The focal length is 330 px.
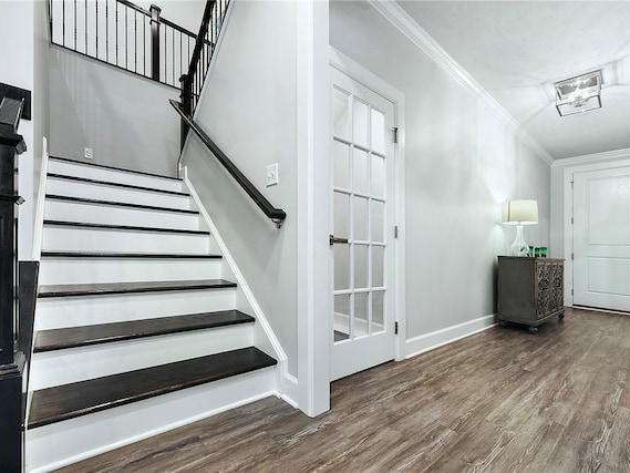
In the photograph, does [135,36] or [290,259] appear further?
[135,36]

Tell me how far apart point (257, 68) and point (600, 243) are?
225 inches

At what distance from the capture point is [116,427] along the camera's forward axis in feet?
4.47

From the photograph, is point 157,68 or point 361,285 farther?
point 157,68

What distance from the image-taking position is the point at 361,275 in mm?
2305

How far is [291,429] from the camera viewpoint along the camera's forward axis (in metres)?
1.51

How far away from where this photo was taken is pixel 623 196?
15.7 feet

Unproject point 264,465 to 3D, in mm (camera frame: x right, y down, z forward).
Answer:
(-194, 880, 1270)

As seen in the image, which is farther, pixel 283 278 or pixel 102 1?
pixel 102 1

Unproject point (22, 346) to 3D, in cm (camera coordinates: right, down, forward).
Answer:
(-109, 41, 126)

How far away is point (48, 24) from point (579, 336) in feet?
19.7

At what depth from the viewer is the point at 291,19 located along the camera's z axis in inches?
70.3

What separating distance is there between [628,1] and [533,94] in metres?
1.32

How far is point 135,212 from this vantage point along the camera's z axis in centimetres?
261

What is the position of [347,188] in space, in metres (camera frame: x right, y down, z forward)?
(0.22, -0.32, 2.23)

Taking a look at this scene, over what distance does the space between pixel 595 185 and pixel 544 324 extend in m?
2.81

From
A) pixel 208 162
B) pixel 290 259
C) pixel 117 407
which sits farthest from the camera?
pixel 208 162

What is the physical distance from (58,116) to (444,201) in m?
4.25

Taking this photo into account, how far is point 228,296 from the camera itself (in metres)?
2.20

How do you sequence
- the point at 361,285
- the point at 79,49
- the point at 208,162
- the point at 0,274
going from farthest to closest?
1. the point at 79,49
2. the point at 208,162
3. the point at 361,285
4. the point at 0,274

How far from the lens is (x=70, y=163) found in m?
2.86

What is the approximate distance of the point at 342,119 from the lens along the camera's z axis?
7.38ft

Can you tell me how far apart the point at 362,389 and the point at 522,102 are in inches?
142
